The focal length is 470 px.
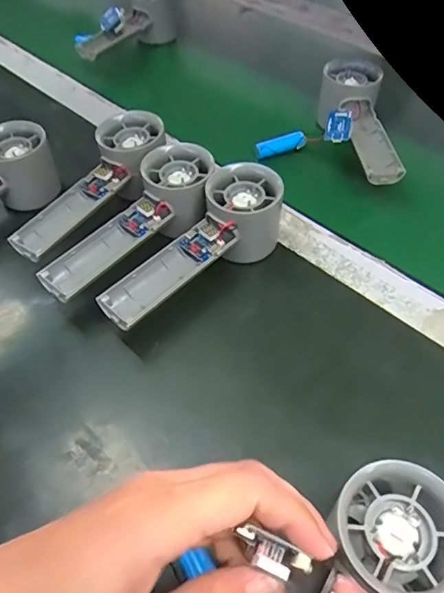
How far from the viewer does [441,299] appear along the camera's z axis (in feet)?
1.131

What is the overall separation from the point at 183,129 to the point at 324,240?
392mm

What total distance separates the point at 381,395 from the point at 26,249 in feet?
0.899

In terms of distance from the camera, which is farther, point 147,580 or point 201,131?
point 201,131

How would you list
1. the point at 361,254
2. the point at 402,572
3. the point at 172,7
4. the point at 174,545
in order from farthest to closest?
the point at 172,7
the point at 361,254
the point at 402,572
the point at 174,545

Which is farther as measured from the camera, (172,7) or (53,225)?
(172,7)

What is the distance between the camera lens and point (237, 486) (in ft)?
0.562

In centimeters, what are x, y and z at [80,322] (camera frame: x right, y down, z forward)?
(-10.3, 1.9, 34.0)

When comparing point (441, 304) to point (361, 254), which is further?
point (361, 254)

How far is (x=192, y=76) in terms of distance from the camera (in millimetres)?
662

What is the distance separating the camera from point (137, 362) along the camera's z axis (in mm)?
328

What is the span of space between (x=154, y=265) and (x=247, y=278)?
0.239 ft

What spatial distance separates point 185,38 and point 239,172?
1.244ft

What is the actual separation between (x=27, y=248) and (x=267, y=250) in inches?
7.29

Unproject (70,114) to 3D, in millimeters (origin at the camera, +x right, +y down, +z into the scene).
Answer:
(-172, -206, 529)

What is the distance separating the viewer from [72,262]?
344 mm

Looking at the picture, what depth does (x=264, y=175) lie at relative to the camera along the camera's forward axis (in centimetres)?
34.9

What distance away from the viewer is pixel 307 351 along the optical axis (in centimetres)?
32.1

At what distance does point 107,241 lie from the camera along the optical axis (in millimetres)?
357

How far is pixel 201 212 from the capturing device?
1.174 ft

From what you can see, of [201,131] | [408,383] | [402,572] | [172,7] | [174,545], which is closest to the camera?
[174,545]

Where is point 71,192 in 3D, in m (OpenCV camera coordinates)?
(-0.124, -0.086, 0.387)

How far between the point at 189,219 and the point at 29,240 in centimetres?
12.5
